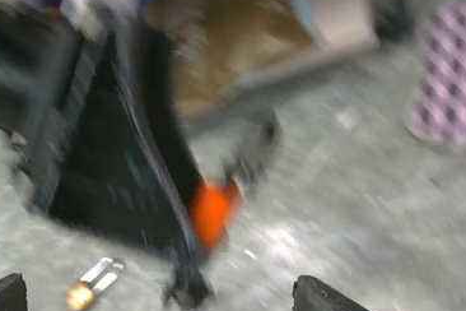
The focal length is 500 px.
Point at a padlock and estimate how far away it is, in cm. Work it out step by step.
Pixel: (105, 274)
Endpoints: (71, 307), (117, 259)
Apparent size = sqrt((117 - 71)**2 + (307 - 259)**2) = 66 px
Physical size ~ 7.3 cm
Depth = focal length * physical size / apparent size = 500 * 7.3 / 66 = 55.3 cm
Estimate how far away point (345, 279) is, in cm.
43.7
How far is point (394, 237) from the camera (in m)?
0.429
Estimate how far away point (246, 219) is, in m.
0.504
